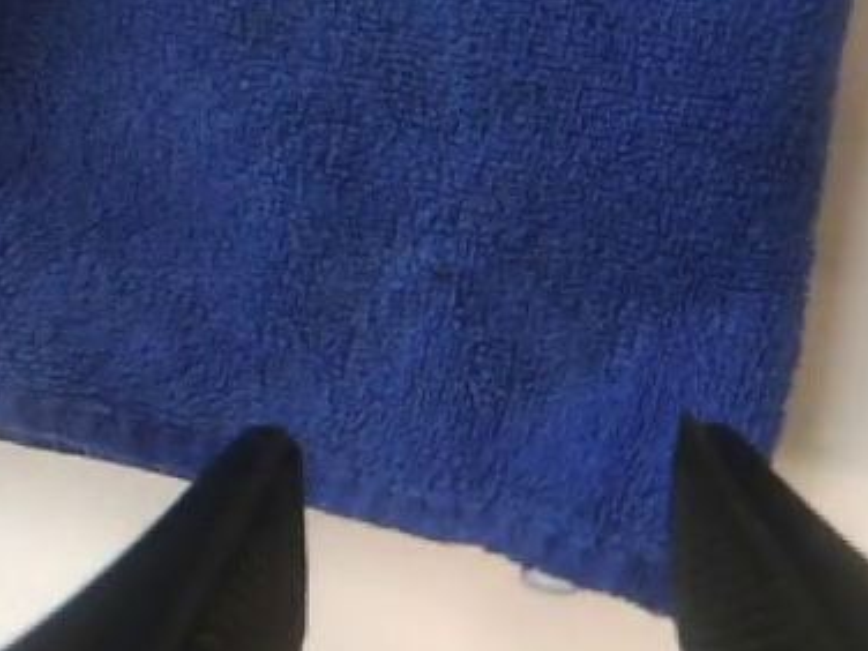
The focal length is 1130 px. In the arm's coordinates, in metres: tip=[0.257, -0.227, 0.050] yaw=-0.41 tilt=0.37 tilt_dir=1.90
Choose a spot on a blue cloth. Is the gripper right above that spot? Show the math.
Blue cloth: pixel (331, 70)
Going straight down, the gripper lands at: (556, 405)
Offset right in the image: about -0.035 m
Offset up in the image: about 0.047 m
Image right, in the arm's axes = (cos(yaw), sin(yaw)) = (cos(-0.41), sin(-0.41)) = (0.917, -0.399)
Image up, in the arm's axes = (-sin(yaw), cos(yaw)) = (0.399, 0.917)
Move = offset right * image right + offset up * image up = -0.035 * (0.917, -0.399) + 0.047 * (0.399, 0.917) = (-0.013, 0.057) m
Target = tip + move = (0.257, -0.227) + (-0.013, 0.057) = (0.244, -0.170) m
Distance to move = sqrt((-0.013)^2 + 0.057^2) = 0.058 m
Lined up (within 0.02 m)? 0.058 >= 0.02, so no
